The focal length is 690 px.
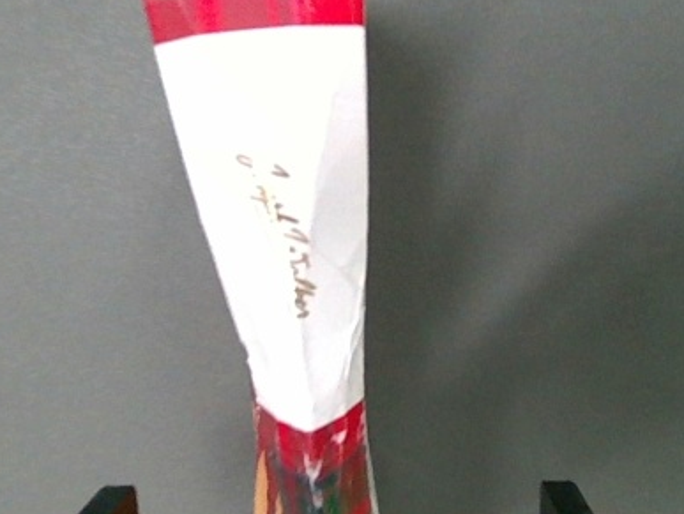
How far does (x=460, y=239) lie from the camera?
0.24 meters

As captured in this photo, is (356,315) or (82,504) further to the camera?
(82,504)

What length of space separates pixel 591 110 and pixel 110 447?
0.21 meters

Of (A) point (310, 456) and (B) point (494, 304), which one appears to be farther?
(B) point (494, 304)

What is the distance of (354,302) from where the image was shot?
0.437 feet

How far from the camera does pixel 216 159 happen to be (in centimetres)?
12.7

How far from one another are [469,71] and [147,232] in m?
0.12

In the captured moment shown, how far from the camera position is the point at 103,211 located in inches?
9.31

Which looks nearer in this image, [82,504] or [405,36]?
[405,36]

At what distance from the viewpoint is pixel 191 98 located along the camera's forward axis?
0.13 meters

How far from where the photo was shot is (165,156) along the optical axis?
23.3 cm

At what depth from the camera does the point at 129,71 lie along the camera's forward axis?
0.23 meters

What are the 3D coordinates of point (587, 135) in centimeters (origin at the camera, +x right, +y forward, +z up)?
(8.4, 23.1, 4.2)

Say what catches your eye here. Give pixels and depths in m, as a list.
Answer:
- box (278, 279): 0.128 m

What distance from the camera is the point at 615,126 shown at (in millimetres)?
231

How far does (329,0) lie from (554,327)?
16.2 centimetres

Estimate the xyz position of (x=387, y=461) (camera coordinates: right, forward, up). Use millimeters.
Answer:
(17, 256, -77)

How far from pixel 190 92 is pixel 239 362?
0.14 m
